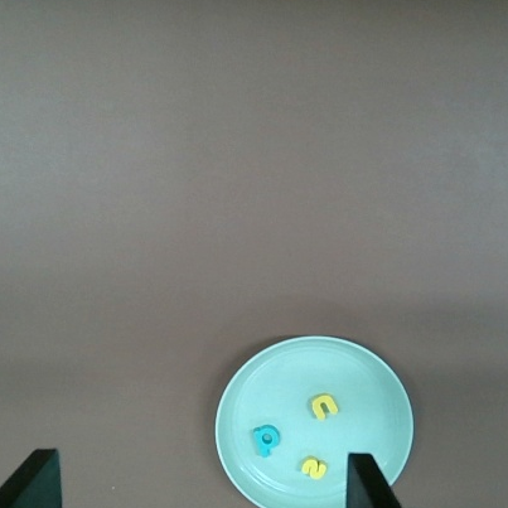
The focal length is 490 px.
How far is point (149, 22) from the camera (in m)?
0.455
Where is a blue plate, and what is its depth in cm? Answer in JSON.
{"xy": [271, 391], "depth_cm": 50.1}
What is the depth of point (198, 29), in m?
0.456
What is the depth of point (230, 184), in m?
0.477
